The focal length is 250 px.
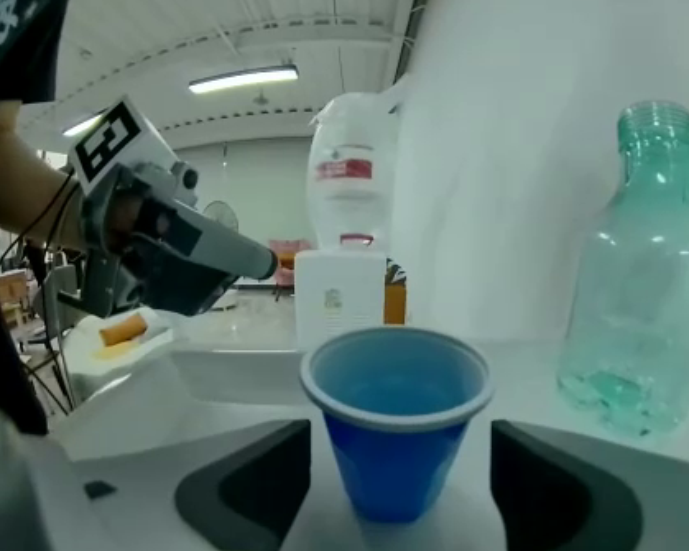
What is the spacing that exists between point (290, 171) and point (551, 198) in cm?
435.9

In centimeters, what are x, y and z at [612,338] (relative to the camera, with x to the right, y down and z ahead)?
(18.3, 4.0, 10.8)

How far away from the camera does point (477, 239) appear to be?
25.97 inches

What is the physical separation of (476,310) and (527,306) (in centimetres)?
24.5

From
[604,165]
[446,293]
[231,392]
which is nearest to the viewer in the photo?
[231,392]

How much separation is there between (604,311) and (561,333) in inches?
10.50

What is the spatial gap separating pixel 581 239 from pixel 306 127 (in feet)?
14.658

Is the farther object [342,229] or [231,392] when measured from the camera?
[342,229]

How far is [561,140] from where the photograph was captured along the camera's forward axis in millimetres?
305

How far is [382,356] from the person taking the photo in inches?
3.98

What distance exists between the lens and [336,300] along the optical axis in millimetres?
757

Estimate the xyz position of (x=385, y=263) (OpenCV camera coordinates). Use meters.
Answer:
(0.121, -0.035, 0.732)

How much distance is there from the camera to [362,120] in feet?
2.313

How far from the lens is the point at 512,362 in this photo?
202mm

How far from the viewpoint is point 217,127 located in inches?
160.14

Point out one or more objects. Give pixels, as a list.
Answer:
- blue cup [398, 415]
- green bottle [650, 287]

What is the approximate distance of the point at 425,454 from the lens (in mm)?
68

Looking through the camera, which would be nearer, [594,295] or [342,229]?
[594,295]
